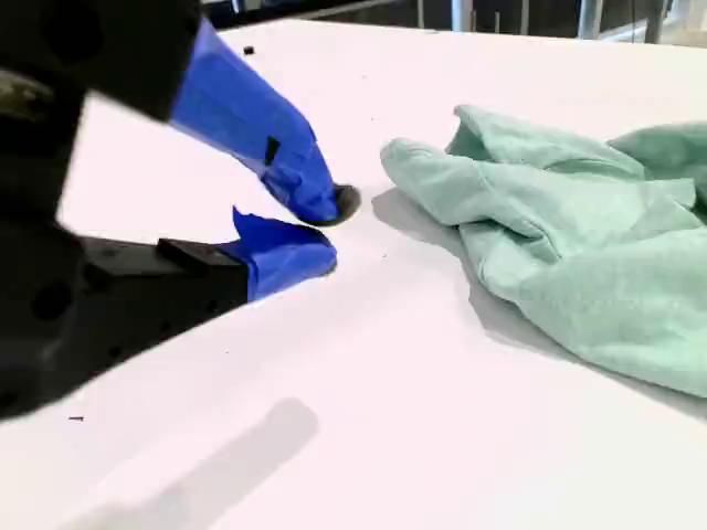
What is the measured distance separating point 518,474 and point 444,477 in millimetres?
18

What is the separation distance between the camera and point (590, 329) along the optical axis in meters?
0.147

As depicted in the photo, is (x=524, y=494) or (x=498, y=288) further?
(x=498, y=288)

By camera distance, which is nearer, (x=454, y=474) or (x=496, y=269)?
(x=454, y=474)

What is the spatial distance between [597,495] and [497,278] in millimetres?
79

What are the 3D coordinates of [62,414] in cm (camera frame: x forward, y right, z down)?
(15.1, -9.7, 5.4)

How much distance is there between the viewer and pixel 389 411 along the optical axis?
0.138 meters

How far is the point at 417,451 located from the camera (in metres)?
0.126

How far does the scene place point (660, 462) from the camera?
0.118 m

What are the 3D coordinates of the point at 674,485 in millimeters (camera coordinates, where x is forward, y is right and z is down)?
(113, 68, 58)

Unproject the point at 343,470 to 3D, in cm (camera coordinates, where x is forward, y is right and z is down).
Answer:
(12.4, -0.9, 6.1)

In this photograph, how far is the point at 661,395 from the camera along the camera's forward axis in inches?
5.28

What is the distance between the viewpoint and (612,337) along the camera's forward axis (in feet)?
0.476

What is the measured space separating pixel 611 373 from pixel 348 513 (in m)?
0.086

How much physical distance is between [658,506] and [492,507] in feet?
0.120

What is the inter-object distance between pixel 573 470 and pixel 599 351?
0.042m

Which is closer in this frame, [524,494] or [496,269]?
[524,494]

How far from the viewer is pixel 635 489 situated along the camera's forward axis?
0.370 feet

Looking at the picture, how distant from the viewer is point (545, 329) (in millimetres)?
155

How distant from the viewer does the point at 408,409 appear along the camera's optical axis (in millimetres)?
138
